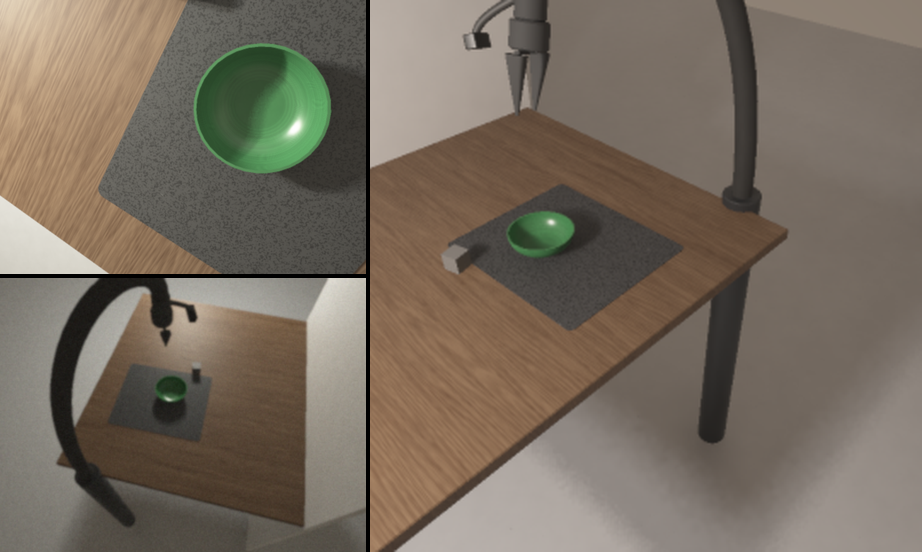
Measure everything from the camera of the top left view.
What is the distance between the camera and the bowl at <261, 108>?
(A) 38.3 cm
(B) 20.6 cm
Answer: (A)
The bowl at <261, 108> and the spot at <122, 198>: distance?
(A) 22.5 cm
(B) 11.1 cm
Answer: (A)
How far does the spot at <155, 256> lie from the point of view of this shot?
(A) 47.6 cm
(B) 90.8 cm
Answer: (A)
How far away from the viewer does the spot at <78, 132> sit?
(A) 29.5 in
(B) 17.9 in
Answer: (B)
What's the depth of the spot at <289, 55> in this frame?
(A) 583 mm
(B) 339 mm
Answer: (B)
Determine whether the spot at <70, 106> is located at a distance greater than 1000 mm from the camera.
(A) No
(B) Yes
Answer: (A)
